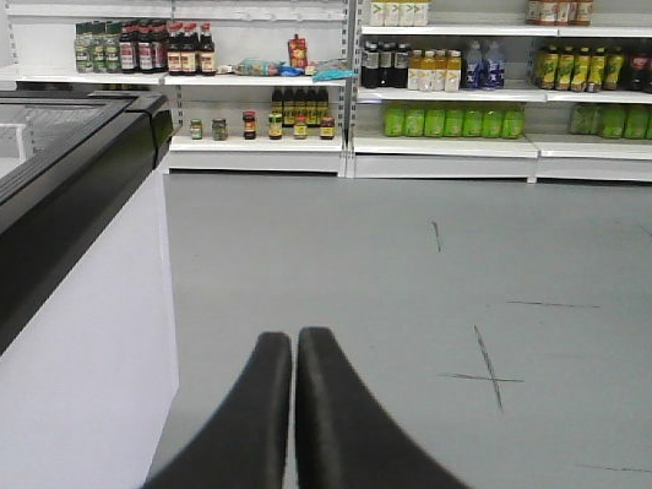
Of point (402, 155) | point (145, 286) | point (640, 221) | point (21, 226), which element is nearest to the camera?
point (21, 226)

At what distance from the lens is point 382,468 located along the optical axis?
0.073 m

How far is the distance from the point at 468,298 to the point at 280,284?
0.610 metres

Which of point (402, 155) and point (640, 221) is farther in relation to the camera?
point (402, 155)

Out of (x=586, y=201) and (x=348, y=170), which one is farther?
(x=348, y=170)

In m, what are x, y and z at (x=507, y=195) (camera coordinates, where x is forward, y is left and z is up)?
(2.730, -0.802, 0.219)

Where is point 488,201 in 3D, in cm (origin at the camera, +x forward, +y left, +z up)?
(267.4, -70.3, 18.8)

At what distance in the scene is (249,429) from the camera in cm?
8.2

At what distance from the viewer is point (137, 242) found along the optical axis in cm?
79.7

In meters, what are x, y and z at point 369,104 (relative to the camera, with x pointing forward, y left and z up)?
(3.290, -0.236, 0.762)

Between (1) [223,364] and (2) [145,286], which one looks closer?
(2) [145,286]

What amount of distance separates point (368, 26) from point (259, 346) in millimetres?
2948

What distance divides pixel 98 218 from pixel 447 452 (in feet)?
3.446

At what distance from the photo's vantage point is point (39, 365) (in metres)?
0.519

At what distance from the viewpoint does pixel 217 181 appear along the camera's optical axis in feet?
9.660

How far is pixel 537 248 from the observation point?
89.59 inches

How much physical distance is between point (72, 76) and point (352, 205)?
1578 millimetres

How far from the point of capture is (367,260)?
7.307 feet

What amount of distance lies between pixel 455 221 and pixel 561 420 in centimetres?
120.9

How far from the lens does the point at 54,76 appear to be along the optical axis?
3016mm

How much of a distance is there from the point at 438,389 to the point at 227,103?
2204mm

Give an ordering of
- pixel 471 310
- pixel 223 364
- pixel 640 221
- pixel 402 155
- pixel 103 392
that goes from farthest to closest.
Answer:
1. pixel 402 155
2. pixel 640 221
3. pixel 471 310
4. pixel 223 364
5. pixel 103 392

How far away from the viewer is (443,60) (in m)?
2.805
